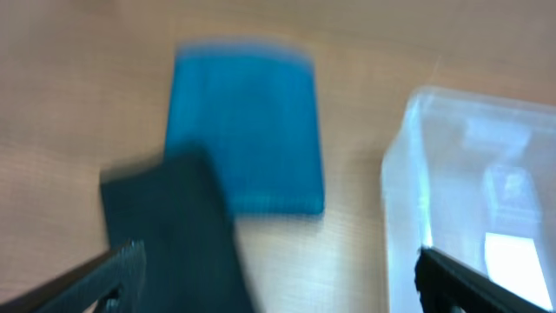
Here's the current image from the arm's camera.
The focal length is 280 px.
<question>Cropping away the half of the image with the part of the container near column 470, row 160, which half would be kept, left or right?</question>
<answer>Left.</answer>
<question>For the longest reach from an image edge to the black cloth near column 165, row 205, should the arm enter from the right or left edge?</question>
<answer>Right.</answer>
